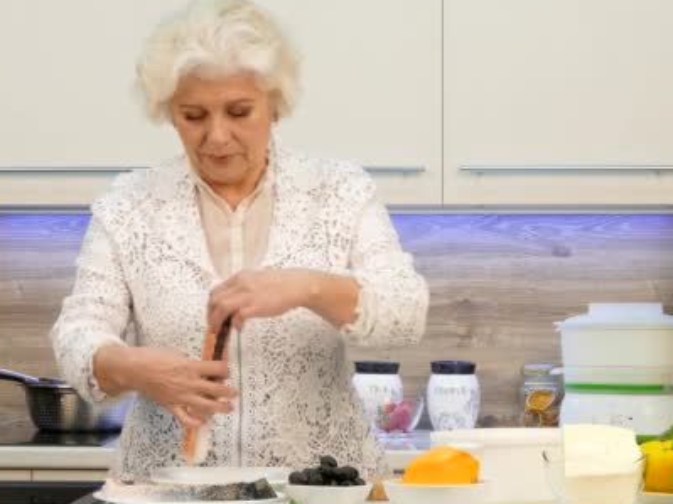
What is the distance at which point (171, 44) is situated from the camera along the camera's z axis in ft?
8.19

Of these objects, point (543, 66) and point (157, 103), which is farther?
point (543, 66)

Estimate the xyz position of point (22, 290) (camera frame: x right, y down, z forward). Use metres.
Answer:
(-0.79, 0.10, 4.00)

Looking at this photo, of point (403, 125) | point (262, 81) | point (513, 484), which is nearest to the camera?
point (513, 484)

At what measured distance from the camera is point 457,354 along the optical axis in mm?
3955

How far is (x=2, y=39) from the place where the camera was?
360cm

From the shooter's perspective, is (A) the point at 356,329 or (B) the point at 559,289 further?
(B) the point at 559,289

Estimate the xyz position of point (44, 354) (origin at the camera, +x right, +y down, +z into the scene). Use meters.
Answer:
(-0.73, 0.26, 3.98)

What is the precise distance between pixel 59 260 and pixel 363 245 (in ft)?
5.26

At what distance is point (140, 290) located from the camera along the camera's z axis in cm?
259

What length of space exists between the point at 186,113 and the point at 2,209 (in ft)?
4.43

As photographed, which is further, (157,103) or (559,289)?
(559,289)

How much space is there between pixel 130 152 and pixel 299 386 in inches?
47.0

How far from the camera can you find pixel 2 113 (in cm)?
360

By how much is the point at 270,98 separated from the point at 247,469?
0.65 meters

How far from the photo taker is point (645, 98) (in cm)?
358

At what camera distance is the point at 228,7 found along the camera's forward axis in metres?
2.52

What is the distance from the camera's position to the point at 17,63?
360cm

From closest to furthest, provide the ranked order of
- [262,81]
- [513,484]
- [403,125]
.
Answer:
[513,484]
[262,81]
[403,125]

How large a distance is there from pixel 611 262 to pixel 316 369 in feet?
5.05

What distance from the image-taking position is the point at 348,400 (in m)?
2.65

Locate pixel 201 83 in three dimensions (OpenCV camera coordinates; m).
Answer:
(-0.21, -0.27, 2.50)

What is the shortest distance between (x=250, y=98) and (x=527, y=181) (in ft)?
4.03
